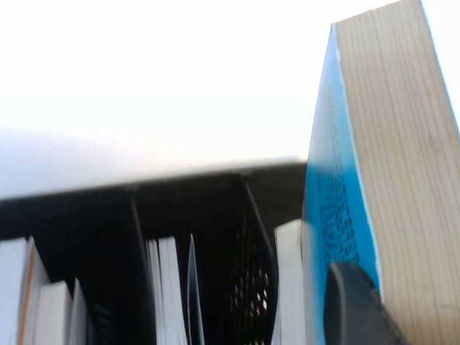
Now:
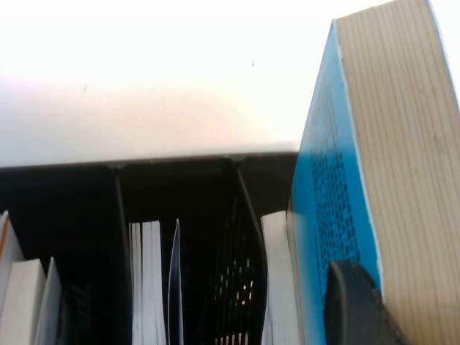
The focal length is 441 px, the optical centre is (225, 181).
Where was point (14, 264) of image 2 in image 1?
[42, 288]
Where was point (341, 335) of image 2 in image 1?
on the gripper
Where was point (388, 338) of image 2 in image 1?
on the gripper
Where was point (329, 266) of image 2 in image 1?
on the gripper
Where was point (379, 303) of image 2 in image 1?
on the gripper
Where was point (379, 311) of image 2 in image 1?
on the gripper
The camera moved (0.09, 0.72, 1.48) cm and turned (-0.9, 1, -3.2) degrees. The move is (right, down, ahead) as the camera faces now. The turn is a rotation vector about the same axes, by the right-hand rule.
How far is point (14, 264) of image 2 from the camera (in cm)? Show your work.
Match in image 1: (42, 288)
Lens distortion: small
Corrected for the turn = (42, 288) rotated by (0.9, -1, 3.2) degrees = (28, 271)
Shift in x = 28 − 14 = 14 px
Pixels from centre = 28 − 225 = -197 px
Depth = (focal length × move right − pixels from centre × move ahead) ÷ shift = (441 × 0.09 − (-197) × 1.48) ÷ 14 = (39.69 − (-291.56)) ÷ 14 = 331.25 ÷ 14 = 23.7 cm
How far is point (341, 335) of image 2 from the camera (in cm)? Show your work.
Match in image 1: it moves with the camera, so can't triangulate
Depth by eye ≈ 7.9 cm
